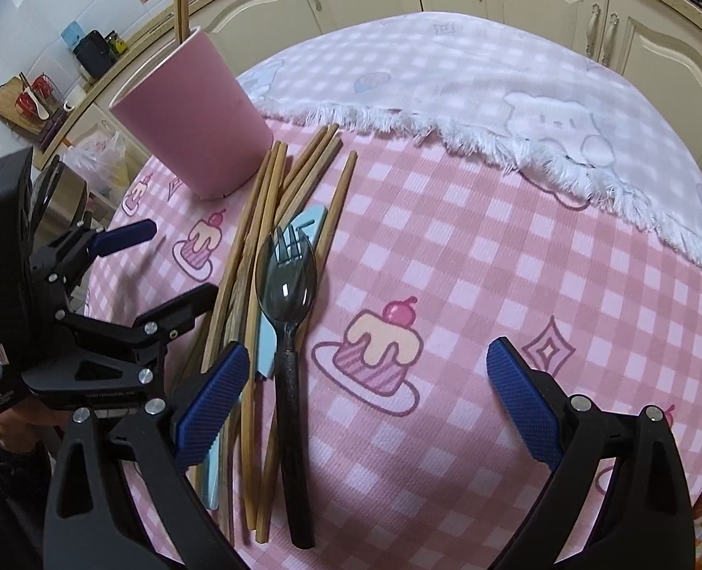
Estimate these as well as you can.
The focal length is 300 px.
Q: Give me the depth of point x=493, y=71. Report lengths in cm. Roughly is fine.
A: 17 centimeters
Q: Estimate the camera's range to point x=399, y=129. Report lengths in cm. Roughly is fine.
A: 17 centimeters
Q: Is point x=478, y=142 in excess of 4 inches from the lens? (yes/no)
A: yes
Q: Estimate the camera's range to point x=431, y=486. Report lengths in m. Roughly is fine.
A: 0.11 meters
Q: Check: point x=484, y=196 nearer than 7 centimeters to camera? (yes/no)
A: no
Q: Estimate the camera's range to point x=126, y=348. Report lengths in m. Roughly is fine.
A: 0.11 meters
